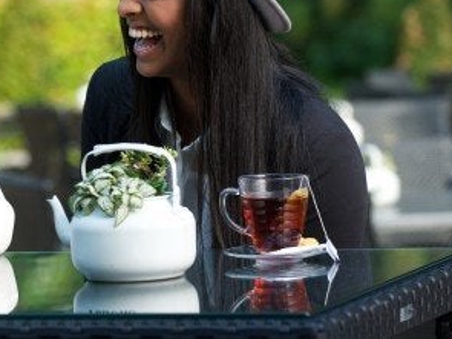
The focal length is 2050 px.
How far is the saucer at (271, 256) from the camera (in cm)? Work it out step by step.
Endpoints: (224, 254), (328, 252)
Actual span ≈ 14.1 cm
Span in pixels = √((328 − 224)² + (254 − 252)²) = 104 px
Distance = focal length × actual span ÷ span in pixels = 2050 × 14.1 ÷ 104 = 277.9 cm
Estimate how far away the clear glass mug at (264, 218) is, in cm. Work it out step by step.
Endpoints: (218, 204), (308, 204)
Actual span ≈ 12.1 cm
Span in pixels = 308 − 218 = 90 px
Distance = focal length × actual span ÷ span in pixels = 2050 × 12.1 ÷ 90 = 275.6 cm
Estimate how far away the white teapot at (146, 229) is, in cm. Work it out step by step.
Endpoints: (52, 215), (194, 215)
Actual span ≈ 18.3 cm
Span in pixels = 194 − 52 = 142 px
Distance = focal length × actual span ÷ span in pixels = 2050 × 18.3 ÷ 142 = 264.2 cm
